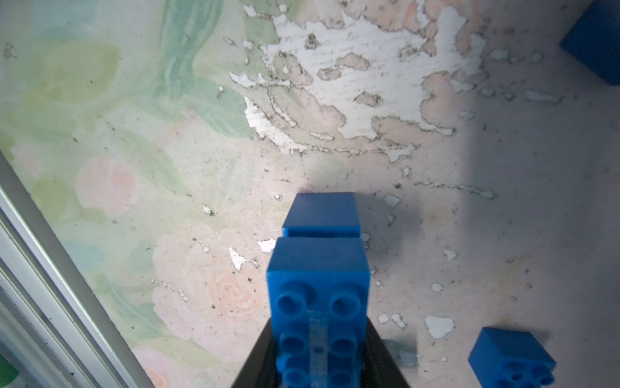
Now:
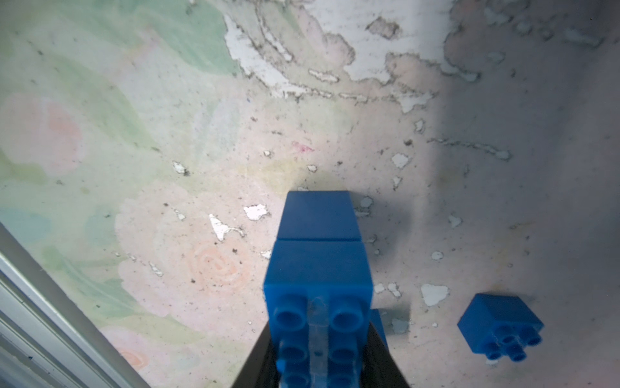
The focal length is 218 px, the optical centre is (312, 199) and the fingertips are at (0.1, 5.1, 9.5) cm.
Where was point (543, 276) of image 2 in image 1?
[552, 311]
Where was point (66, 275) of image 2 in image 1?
[110, 299]
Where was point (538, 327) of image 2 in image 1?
[551, 366]
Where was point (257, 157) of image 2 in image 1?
[269, 200]
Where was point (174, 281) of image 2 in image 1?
[197, 306]
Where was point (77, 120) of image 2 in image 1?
[132, 174]
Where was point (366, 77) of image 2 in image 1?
[356, 135]
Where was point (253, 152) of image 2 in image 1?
[266, 196]
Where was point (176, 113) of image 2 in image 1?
[206, 167]
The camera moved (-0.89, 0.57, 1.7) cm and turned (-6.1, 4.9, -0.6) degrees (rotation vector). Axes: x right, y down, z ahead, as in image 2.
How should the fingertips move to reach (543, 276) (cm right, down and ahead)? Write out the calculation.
Same point in image 1: (552, 311)
Lens distortion: small
With the camera's turn undone = (552, 311) rotated by (6.1, -4.9, 0.6) degrees = (504, 278)
Parallax in x = 504 - 543 = -39 px
Pixels from centre = 504 - 312 = 192 px
Depth = (focal length · move right - pixels from centre · move ahead) / parallax = (218 · (-0.89) - 192 · 1.7) / (-39) = (-194.02 - 326.4) / (-39) = -520.42 / (-39) = 13.3 cm
Right of the camera ≈ 14.1 cm
Down from the camera ≈ 4.4 cm
From the fingertips = (right, down, depth) - fingertips = (14.1, 4.4, 13.3) - (0.1, 5.1, 9.5) = (14.0, -0.7, 3.8) cm
Would closing now pinch that exact spot? no
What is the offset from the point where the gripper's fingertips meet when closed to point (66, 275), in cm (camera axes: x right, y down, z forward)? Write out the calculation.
Same point in image 1: (110, 299)
Lens distortion: small
With the camera's turn undone = (110, 299) rotated by (6.1, -4.9, 0.6) degrees = (81, 277)
Parallax in x = 81 - 66 = 15 px
Pixels from centre = 81 - 312 = -231 px
Depth = (focal length · move right - pixels from centre · move ahead) / parallax = (218 · (-0.89) - (-231) · 1.7) / 15 = (-194.02 - (-392.7)) / 15 = 198.68 / 15 = 13.2 cm
Right of the camera ≈ -15.0 cm
Down from the camera ≈ 4.3 cm
From the fingertips = (right, down, depth) - fingertips = (-15.0, 4.3, 13.2) - (0.1, 5.1, 9.5) = (-15.1, -0.8, 3.7) cm
Would closing now pinch that exact spot? no
